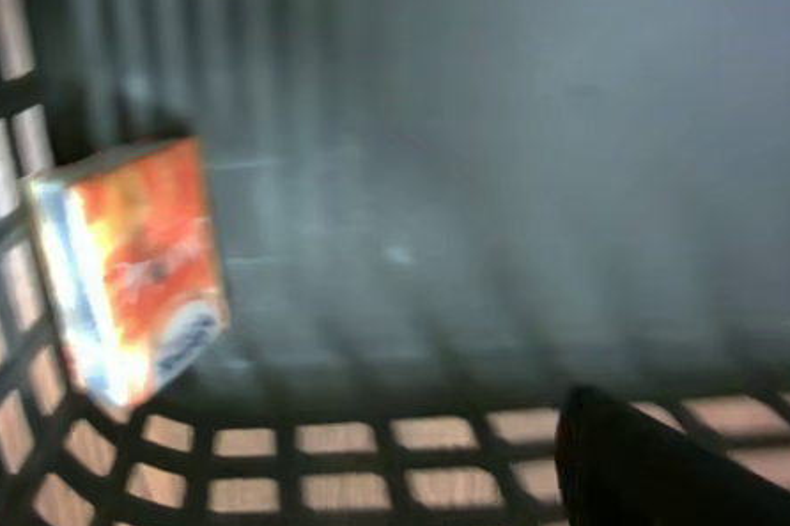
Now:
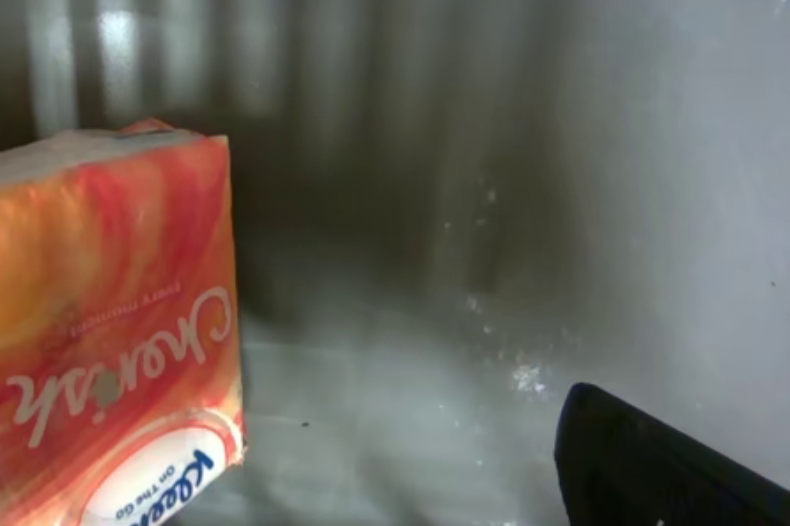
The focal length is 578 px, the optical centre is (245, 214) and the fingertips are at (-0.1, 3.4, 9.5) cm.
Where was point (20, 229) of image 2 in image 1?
[117, 187]
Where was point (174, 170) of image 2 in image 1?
[176, 155]
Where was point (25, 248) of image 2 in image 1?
[120, 197]
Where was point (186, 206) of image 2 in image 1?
[178, 177]
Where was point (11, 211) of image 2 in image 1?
[112, 179]
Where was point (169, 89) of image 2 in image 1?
[166, 116]
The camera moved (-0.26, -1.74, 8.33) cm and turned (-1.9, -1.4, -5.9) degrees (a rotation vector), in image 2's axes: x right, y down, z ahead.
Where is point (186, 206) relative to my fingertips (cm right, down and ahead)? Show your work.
In image 1: (178, 177)
Lens distortion: small
Without the rotation = (178, 177) rotated by (1.9, 1.4, 5.9) degrees = (197, 152)
Parallax in y = 152 − 206 = -54 px
Pixels from centre = 152 − 214 = -62 px
Depth = (focal length × move down − pixels from centre × move ahead) / parallax = (578 × (-1.74) − (-62) × 8.33) / (-54) = (-1005.72 − (-516.46)) / (-54) = -489.26 / (-54) = 9.1 cm
Right of the camera = (x − centre x) × depth / focal length = (186 − 245) × 9.1 / 578 = -0.9 cm
Down from the camera = (y − centre y) × depth / focal length = (206 − 214) × 9.1 / 578 = -0.1 cm
From the fingertips = (right, down, depth) − fingertips = (-0.9, -0.1, 9.1) − (-0.1, 3.4, 9.5) = (-0.8, -3.5, -0.4) cm
If I closed now, would that point be between the fingertips? no
